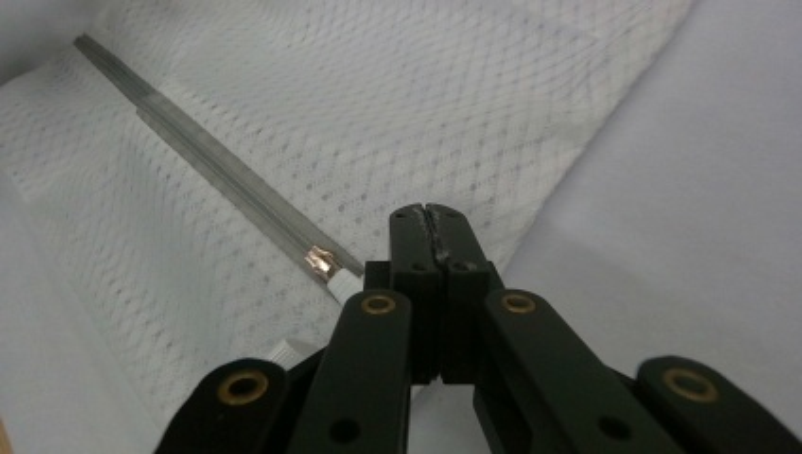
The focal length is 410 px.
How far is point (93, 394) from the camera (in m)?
0.15
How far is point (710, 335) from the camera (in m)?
0.10
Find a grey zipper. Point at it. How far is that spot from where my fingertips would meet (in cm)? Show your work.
Where the fingertips would meet: at (432, 258), depth ≈ 11.2 cm
Grey zipper: at (282, 222), depth ≈ 15.6 cm
Ahead = object depth - fingertip depth = 15.6 - 11.2 = 4.4 cm
Right of the fingertips ≈ -5.3 cm
Down from the fingertips ≈ -1.0 cm
Straight-line distance = √(ahead² + right² + down²) = √(4.4² + (-5.3)² + (-1.0)²) = 7.0 cm
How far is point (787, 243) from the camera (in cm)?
10.8
